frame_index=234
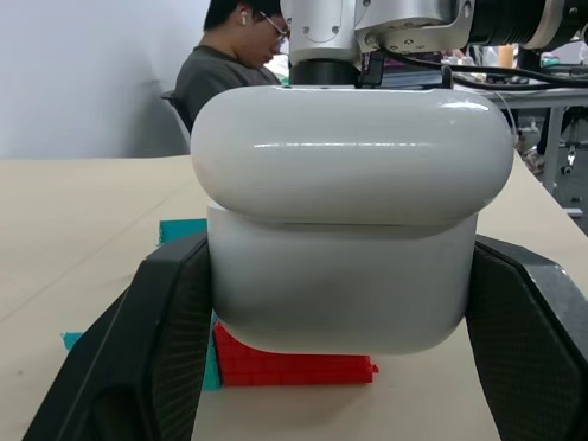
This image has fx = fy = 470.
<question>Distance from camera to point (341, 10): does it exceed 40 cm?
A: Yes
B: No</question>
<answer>B: No</answer>
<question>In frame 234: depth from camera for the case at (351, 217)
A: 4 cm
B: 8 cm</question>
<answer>B: 8 cm</answer>
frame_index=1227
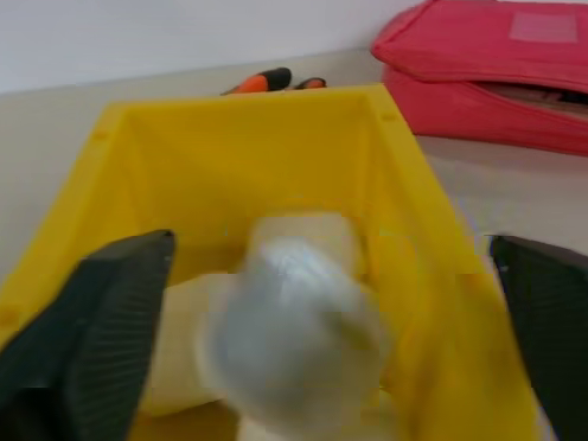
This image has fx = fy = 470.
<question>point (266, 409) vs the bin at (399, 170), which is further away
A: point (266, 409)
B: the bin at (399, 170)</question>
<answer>B: the bin at (399, 170)</answer>
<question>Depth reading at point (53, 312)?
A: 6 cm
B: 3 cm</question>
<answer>A: 6 cm</answer>
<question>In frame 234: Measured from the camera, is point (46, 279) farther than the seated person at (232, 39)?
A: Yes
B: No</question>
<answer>B: No</answer>
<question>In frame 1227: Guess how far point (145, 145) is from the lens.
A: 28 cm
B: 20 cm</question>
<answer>B: 20 cm</answer>
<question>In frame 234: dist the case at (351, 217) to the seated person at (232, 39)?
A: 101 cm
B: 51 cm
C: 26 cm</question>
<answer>A: 101 cm</answer>
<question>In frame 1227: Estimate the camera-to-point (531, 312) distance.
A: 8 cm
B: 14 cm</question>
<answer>A: 8 cm</answer>
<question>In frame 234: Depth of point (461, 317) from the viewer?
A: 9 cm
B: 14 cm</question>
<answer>A: 9 cm</answer>
